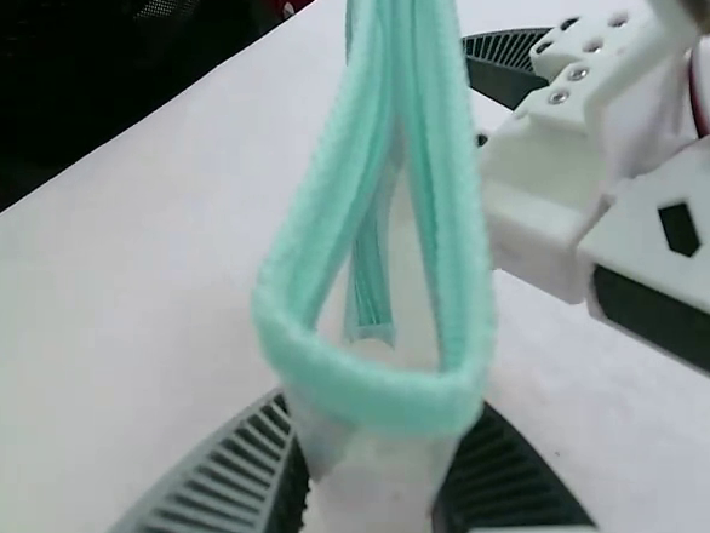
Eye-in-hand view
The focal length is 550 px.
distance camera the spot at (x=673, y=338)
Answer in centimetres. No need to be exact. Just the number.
10
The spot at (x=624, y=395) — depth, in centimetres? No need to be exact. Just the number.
24
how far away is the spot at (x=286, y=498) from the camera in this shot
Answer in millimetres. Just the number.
93
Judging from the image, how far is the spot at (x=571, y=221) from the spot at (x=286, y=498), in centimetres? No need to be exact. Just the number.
8
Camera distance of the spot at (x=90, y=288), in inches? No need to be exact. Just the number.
14
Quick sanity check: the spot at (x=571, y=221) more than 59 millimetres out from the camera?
Yes
